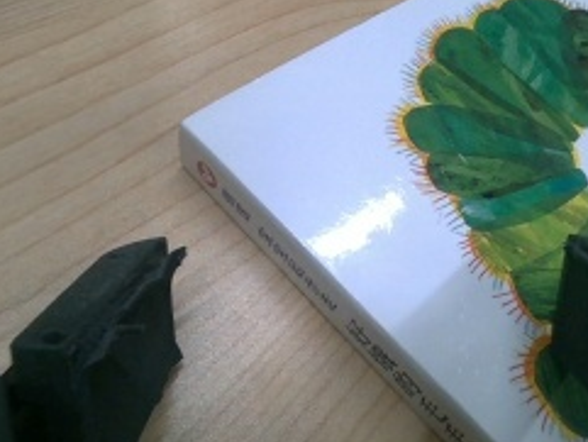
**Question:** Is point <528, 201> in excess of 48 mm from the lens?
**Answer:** Yes

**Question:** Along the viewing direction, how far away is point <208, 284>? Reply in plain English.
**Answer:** Its depth is about 111 mm.

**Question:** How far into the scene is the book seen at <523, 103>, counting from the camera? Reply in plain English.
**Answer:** It's 134 mm away.

